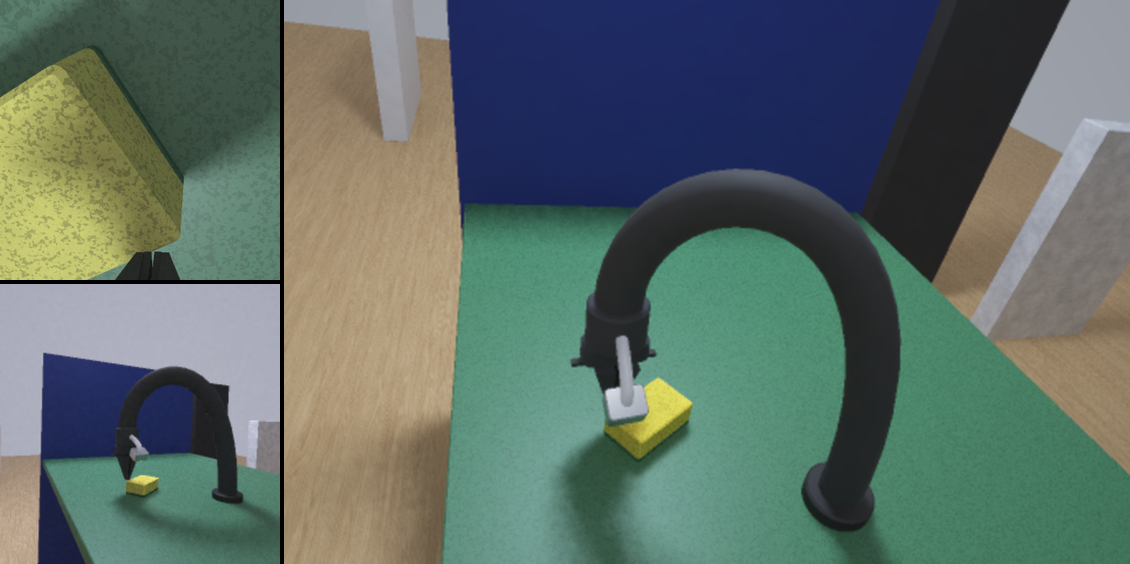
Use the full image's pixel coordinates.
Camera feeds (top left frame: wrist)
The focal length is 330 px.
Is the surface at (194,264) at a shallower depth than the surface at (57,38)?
no
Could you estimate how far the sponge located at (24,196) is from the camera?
0.106 m
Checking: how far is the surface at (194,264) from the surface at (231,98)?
0.085 m
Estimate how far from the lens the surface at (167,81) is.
0.124 m
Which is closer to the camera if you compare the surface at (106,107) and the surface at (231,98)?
the surface at (106,107)
